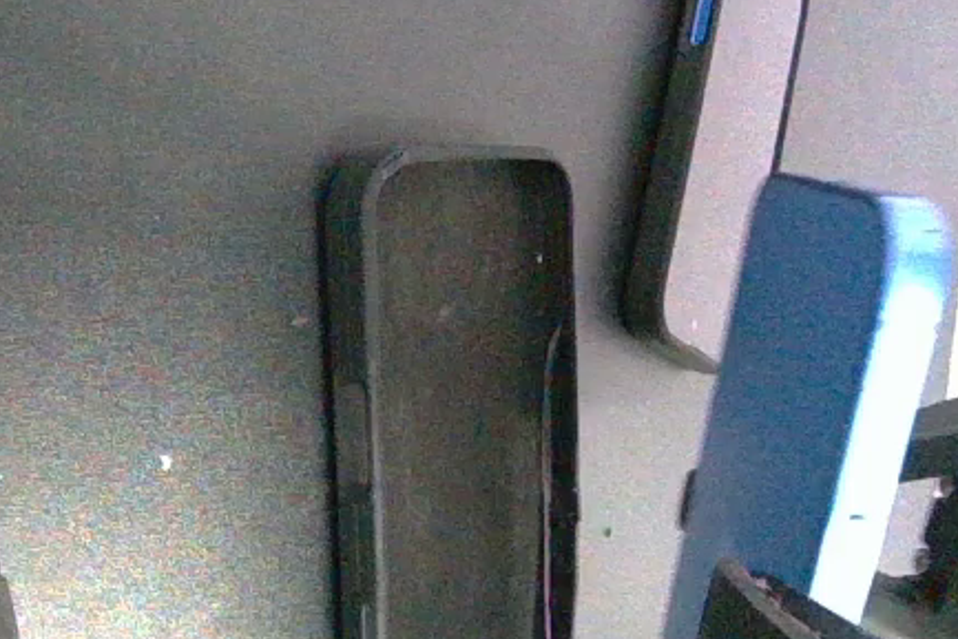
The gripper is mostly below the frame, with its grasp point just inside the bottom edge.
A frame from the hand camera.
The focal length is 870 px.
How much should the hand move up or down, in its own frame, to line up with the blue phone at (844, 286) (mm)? Up 27 mm.
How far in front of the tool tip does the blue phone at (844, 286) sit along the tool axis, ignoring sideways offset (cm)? 3.1 cm.
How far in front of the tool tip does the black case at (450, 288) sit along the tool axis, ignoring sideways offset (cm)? 10.4 cm.
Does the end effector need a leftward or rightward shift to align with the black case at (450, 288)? Right.
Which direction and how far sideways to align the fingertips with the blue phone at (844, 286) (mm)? Right 62 mm.
